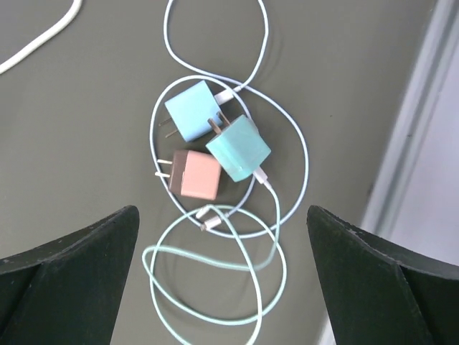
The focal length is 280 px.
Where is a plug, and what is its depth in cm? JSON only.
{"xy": [193, 177], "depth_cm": 25.4}
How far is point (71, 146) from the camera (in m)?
0.28
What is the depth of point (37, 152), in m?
0.28
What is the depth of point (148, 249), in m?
0.28
